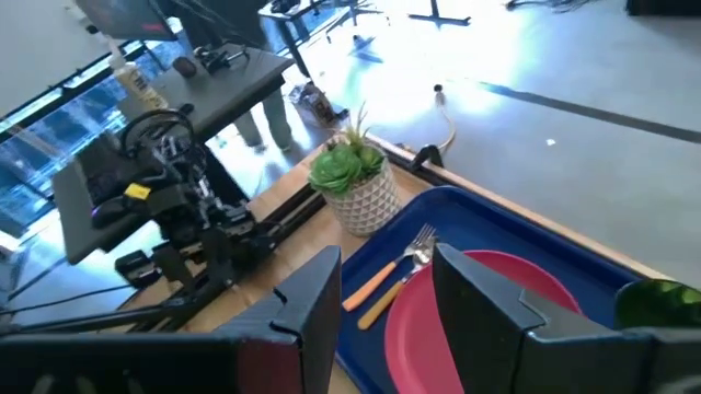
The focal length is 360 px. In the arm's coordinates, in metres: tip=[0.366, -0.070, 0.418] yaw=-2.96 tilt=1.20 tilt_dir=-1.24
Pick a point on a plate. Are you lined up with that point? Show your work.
Plate: at (417, 351)
Where the gripper would land if lowered vertically: below the image
Gap right in the image ≈ -0.077 m
Gap up in the image ≈ 0.143 m
Image right, in the arm's axes = (cos(yaw), sin(yaw)) = (cos(-2.96), sin(-2.96)) = (-0.984, -0.181)
Image up, in the arm's axes = (-sin(yaw), cos(yaw)) = (0.181, -0.984)
Move = gap right · image right + gap up · image up = -0.077 · (-0.984, -0.181) + 0.143 · (0.181, -0.984) = (0.102, -0.127) m
Target = tip + move = (0.366, -0.070) + (0.102, -0.127) = (0.468, -0.197) m
Length of the move = √(0.102² + (-0.127)²) = 0.163 m
Lined up (within 0.02 m)? 0.163 ≥ 0.02, so no
